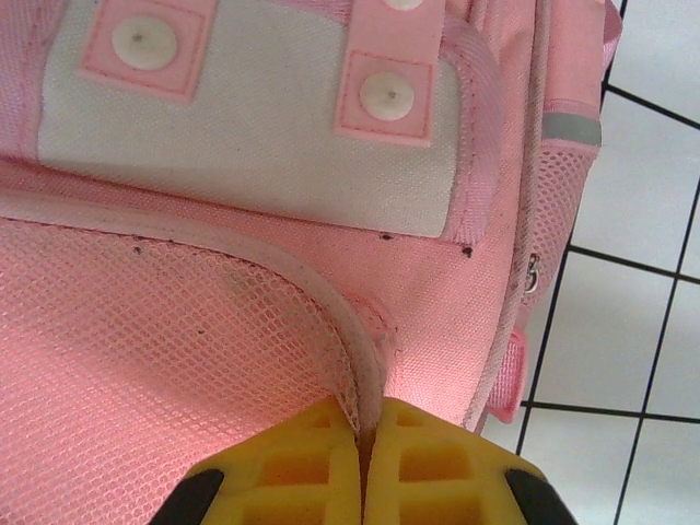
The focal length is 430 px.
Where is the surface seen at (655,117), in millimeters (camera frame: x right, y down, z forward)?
(196, -94, 273)

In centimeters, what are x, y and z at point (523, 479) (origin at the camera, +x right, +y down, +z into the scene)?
(2.5, 3.1, 6.2)

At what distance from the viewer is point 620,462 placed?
11.71 inches

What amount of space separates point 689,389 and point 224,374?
0.36 m

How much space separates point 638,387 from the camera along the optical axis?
295 mm

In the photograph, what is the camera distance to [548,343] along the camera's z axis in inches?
10.49

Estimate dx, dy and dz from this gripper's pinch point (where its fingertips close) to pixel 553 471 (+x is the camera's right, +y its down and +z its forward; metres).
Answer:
(0.133, 0.101, 0.186)

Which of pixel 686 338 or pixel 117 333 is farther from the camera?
pixel 686 338

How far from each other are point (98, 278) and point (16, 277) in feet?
0.05

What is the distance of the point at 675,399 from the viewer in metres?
0.31

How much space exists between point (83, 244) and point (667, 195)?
33.3 cm

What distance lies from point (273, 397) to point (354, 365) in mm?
23

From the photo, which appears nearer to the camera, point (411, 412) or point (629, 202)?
point (411, 412)

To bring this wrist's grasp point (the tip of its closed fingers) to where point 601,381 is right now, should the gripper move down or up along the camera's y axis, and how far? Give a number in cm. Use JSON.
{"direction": "down", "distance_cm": 4.3}

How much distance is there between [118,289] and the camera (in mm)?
84

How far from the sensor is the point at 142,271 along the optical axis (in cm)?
8.3

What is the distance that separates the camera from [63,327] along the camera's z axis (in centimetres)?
8.4

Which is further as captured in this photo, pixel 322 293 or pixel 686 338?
pixel 686 338

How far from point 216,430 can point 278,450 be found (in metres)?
0.03

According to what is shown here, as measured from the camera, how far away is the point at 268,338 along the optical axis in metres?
0.09

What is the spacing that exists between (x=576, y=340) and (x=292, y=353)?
0.808 feet

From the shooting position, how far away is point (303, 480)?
7.1 centimetres

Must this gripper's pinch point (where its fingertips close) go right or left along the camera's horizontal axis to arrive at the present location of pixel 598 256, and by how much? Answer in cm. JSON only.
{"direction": "right", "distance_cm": 15.7}

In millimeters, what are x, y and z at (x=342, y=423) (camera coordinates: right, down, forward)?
(-1, 29, 78)

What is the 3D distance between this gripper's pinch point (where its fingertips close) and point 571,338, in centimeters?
22.7
